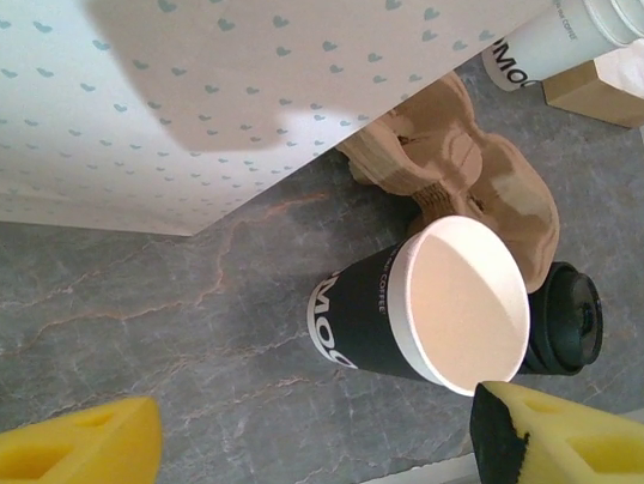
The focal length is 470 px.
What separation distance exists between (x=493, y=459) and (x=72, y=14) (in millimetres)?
117

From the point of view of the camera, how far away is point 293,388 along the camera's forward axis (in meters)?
0.293

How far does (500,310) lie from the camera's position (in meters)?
0.261

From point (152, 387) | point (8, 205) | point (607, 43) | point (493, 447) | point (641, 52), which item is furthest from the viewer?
point (641, 52)

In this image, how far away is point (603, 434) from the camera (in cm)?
7.2

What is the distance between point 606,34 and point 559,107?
158 mm

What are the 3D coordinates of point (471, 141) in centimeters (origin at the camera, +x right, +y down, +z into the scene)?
(10.3, -6.9, 32.6)

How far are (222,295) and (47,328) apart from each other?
0.304 ft

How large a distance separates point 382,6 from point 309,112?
44mm

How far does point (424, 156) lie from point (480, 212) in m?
0.089

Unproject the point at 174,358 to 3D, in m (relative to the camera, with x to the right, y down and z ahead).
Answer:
(-0.081, 0.064, 0.257)

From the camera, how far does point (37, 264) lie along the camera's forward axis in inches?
9.07

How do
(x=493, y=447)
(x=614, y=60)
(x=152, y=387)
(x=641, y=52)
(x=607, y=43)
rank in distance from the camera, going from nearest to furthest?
(x=493, y=447) < (x=152, y=387) < (x=607, y=43) < (x=614, y=60) < (x=641, y=52)

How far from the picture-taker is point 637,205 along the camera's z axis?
600mm

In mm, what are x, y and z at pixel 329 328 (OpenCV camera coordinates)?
(4, 51, 279)

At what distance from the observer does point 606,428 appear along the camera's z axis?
7.2cm

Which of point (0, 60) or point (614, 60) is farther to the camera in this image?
point (614, 60)

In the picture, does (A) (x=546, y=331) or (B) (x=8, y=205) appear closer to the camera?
(B) (x=8, y=205)

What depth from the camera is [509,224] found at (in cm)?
38.2

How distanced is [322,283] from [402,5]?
0.227 m

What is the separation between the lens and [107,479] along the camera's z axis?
72mm

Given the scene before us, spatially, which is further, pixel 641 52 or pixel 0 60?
pixel 641 52

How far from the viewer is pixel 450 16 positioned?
0.319 ft
